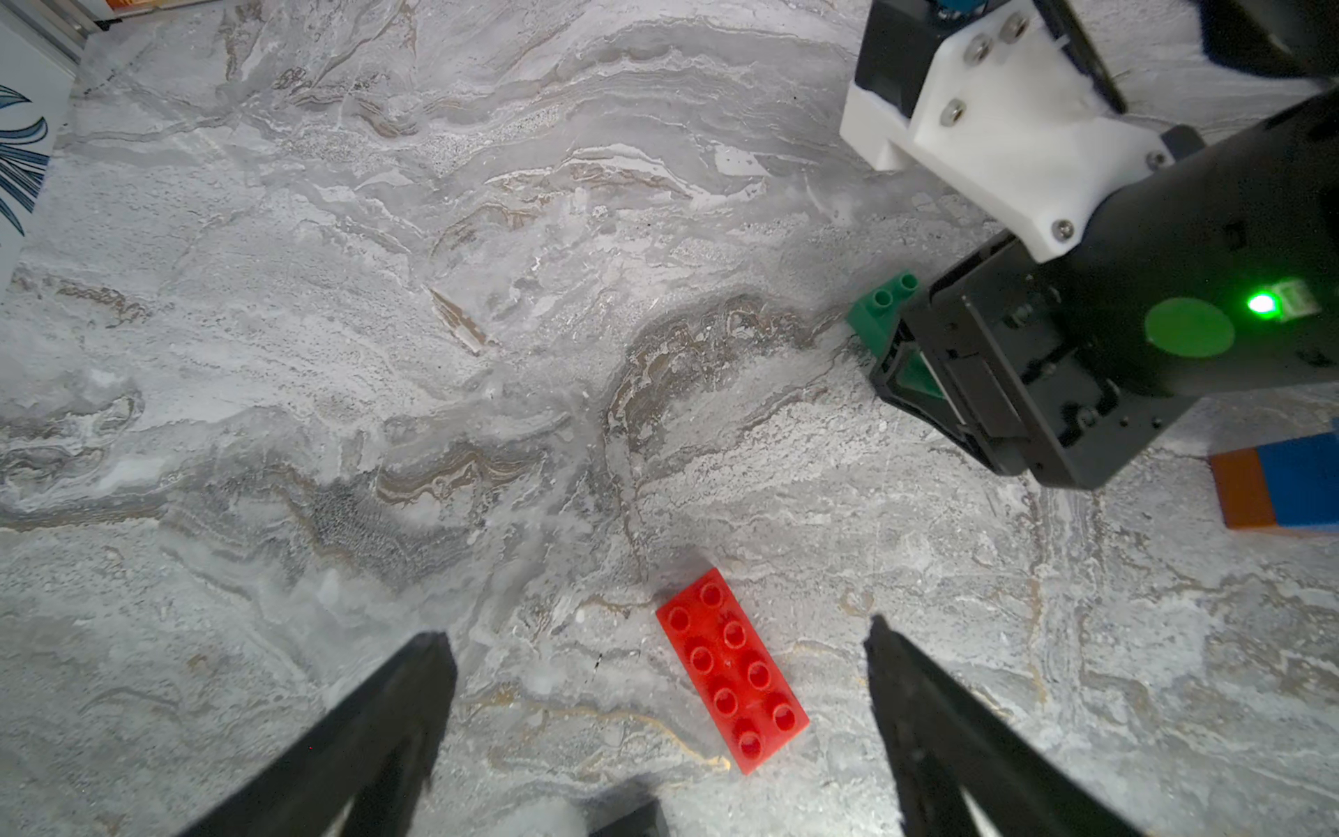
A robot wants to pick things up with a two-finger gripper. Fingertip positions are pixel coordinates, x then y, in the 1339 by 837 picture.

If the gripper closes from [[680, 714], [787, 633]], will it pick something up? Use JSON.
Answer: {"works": true}

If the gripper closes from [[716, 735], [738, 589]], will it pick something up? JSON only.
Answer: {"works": false, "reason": "too_narrow"}

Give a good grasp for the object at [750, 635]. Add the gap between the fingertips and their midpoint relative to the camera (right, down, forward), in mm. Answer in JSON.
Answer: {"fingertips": [[675, 700], [778, 620]], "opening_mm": 54, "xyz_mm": [29, 105, 200]}

